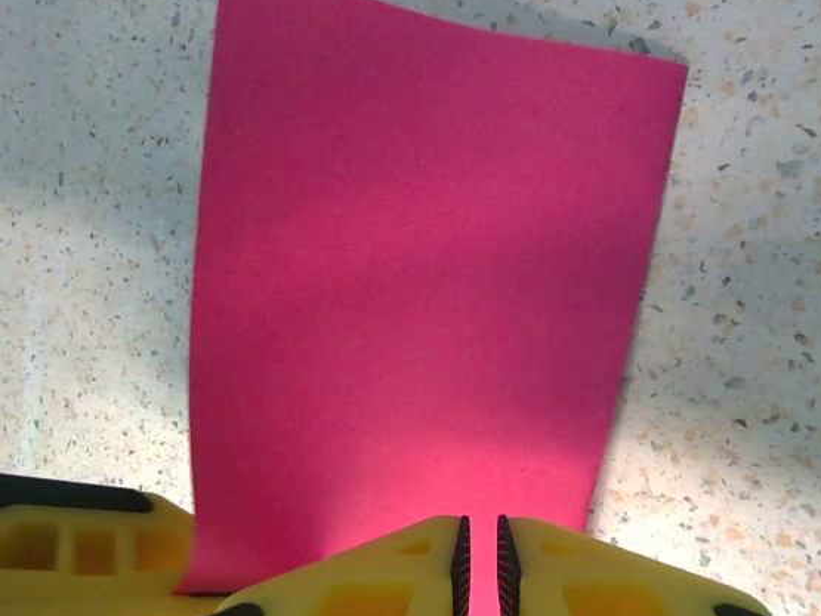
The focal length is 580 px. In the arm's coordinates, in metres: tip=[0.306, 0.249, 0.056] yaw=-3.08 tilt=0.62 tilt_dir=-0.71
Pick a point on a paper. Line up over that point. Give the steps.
Paper: pixel (432, 191)
Where the gripper would land: (576, 469)
Gap right in the image ≈ -0.034 m
Gap up in the image ≈ 0.066 m
Image right, in the arm's axes = (cos(yaw), sin(yaw)) = (cos(-3.08), sin(-3.08)) = (-0.998, -0.062)
Image up, in the arm's axes = (-sin(yaw), cos(yaw)) = (0.062, -0.998)
Move = gap right × image right + gap up × image up = -0.034 × (-0.998, -0.062) + 0.066 × (0.062, -0.998) = (0.038, -0.064) m
Goal = tip + move = (0.306, 0.249) + (0.038, -0.064) = (0.344, 0.185) m
Distance to move = √(0.038² + (-0.064)²) = 0.074 m
Lined up before the move (within 0.02 m)? 0.074 ≥ 0.02, so no
